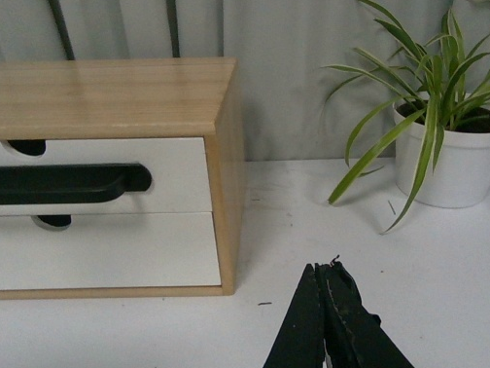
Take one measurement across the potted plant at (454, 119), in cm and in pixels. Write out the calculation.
True span ≈ 26.9 cm
Edge pixels: (453, 206), (456, 20)
Span in the image = √((456 − 453)² + (206 − 20)²) = 186 px
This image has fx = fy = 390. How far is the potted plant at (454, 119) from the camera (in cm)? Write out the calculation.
Distance = focal length × true span ÷ span in the image = 390 × 26.9 ÷ 186 = 56.4 cm
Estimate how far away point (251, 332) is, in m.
0.39
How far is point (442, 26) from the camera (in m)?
0.58
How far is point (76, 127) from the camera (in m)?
0.33
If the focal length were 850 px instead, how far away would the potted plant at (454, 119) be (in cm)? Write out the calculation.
Distance = focal length × true span ÷ span in the image = 850 × 26.9 ÷ 186 = 122.9 cm
